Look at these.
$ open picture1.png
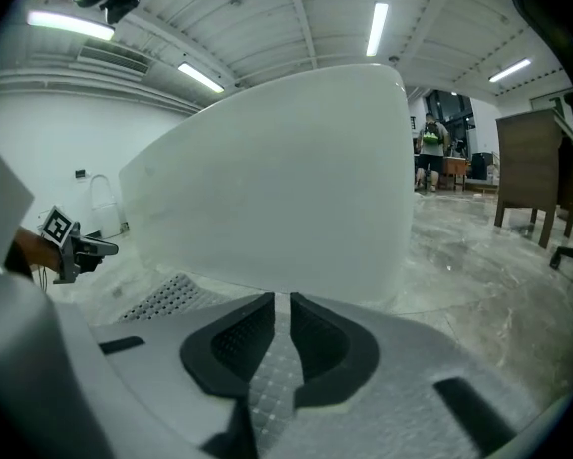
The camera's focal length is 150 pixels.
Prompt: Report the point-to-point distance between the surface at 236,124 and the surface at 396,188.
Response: 40 centimetres

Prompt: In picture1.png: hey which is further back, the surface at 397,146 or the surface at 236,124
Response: the surface at 236,124

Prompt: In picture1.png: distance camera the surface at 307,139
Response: 28 centimetres

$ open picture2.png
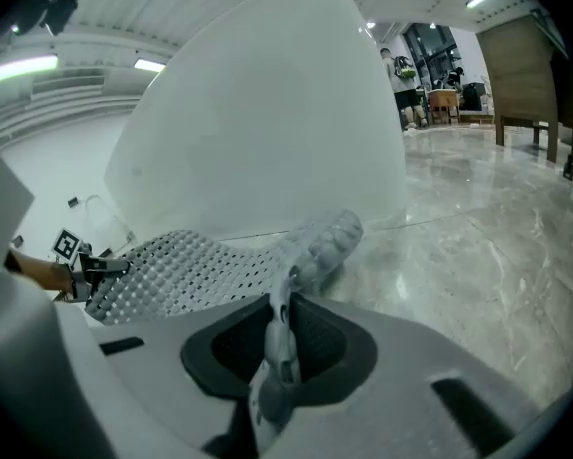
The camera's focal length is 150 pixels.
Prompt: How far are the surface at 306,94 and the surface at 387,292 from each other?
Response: 37 centimetres

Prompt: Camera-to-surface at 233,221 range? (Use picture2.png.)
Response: 45 centimetres

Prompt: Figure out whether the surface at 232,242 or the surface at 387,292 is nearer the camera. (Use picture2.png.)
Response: the surface at 387,292

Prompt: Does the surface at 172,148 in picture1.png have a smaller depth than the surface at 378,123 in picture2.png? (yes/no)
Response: no

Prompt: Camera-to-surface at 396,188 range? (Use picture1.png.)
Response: 27 centimetres

